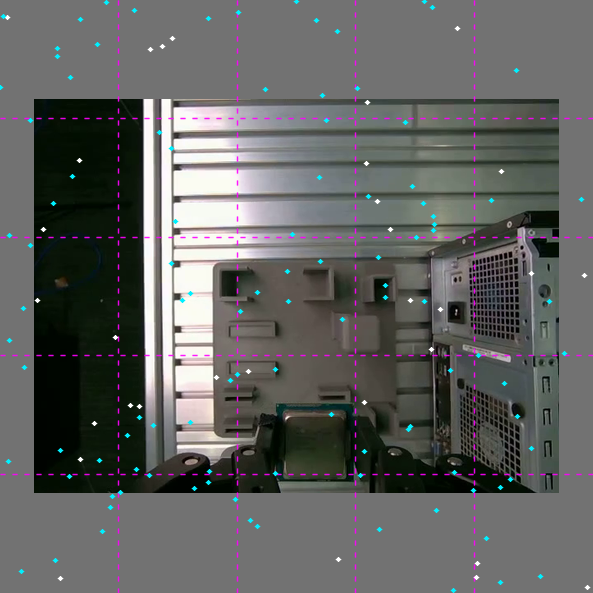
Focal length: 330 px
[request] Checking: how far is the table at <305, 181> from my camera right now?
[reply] 0.40 m
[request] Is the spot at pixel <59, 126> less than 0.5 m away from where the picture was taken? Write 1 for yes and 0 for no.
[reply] 0
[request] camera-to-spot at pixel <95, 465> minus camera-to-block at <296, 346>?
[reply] 0.83 m
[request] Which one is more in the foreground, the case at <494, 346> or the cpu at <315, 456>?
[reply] The cpu
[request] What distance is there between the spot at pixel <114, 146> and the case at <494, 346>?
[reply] 1.45 m
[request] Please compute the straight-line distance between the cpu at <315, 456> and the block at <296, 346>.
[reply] 0.24 m
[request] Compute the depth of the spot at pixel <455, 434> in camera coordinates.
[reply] 0.33 m
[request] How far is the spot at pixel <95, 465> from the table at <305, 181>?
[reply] 1.37 m
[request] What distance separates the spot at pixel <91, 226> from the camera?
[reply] 1.24 m
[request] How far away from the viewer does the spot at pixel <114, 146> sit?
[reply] 1.24 m
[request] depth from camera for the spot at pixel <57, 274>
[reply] 1.24 m
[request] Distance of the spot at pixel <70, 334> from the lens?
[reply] 1.24 m
